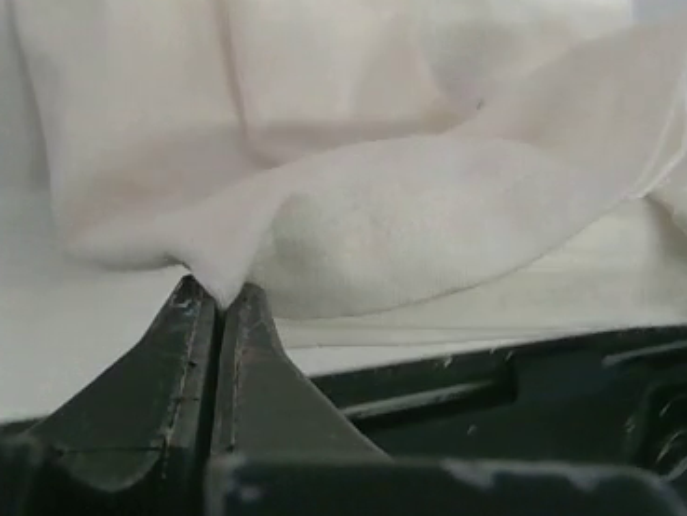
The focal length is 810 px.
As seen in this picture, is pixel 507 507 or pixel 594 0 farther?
pixel 594 0

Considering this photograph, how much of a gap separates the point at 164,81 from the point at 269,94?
0.108ft

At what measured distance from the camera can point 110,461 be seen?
6.9 cm

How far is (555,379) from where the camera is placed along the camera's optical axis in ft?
1.270

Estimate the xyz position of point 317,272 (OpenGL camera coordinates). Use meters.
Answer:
(-0.005, -0.003, -0.147)

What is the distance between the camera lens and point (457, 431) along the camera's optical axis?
1.183 ft

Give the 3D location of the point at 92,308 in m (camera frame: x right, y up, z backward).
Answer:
(-0.079, -0.016, -0.248)

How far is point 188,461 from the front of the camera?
0.072 meters

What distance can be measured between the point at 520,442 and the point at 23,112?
0.271m

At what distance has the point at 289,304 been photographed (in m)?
0.149

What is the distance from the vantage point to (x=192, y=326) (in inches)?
4.57

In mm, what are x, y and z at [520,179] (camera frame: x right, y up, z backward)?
(33, 15, -158)

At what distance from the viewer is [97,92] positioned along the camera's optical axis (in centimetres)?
22.0

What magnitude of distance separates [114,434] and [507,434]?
32.2 cm

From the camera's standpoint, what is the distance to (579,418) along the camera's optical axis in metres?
0.404

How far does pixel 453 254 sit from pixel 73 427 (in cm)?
8.9

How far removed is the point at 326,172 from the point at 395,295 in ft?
0.086

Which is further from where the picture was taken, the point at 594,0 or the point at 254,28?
the point at 594,0

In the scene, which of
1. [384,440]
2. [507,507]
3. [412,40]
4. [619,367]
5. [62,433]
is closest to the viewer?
[507,507]

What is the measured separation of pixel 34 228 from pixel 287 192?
0.118 metres

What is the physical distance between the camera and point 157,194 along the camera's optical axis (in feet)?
0.761

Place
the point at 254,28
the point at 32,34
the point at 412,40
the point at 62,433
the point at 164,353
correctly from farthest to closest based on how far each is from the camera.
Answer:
the point at 412,40 → the point at 254,28 → the point at 32,34 → the point at 164,353 → the point at 62,433

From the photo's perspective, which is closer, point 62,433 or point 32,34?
point 62,433
